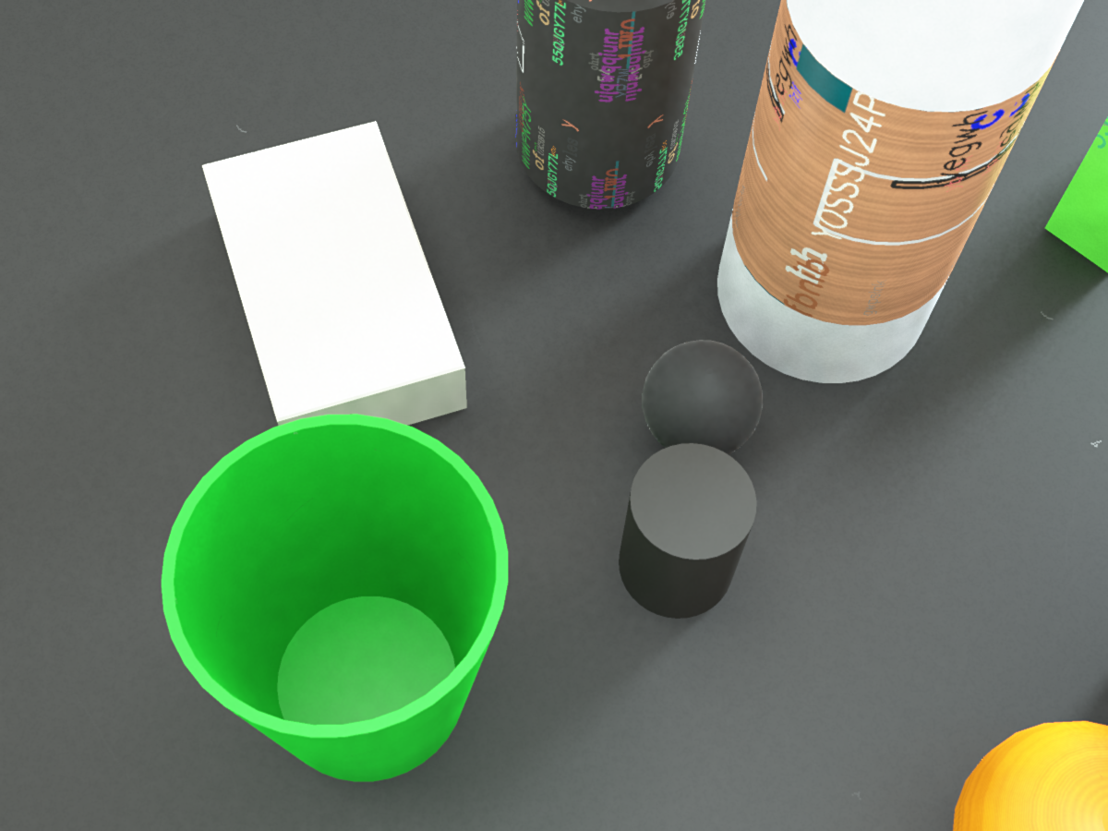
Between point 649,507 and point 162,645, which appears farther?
point 162,645

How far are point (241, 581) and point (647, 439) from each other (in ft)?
0.502

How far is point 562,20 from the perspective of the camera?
1.539 ft

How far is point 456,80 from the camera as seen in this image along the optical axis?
0.584m

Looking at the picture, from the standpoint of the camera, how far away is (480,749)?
0.466 meters

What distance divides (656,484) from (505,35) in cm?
22.7

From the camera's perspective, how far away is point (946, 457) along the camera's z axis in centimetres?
51.6

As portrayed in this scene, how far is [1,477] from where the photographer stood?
1.650 feet

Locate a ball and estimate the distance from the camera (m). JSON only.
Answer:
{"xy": [703, 396], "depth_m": 0.481}

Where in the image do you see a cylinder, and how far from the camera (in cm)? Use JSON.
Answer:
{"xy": [685, 529], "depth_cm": 44.6}

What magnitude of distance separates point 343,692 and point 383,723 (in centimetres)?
10.5

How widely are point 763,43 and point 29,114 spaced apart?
0.929 ft

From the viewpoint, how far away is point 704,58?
59.2 centimetres

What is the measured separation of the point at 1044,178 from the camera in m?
0.571

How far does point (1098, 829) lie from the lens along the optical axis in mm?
397

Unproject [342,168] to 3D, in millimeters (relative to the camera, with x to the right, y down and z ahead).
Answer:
(-74, -86, 527)

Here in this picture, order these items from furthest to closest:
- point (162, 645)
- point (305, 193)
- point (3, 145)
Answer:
point (3, 145), point (305, 193), point (162, 645)

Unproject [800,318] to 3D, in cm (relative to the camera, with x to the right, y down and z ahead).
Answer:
(8.1, -3.2, 49.6)

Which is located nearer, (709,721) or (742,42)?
(709,721)
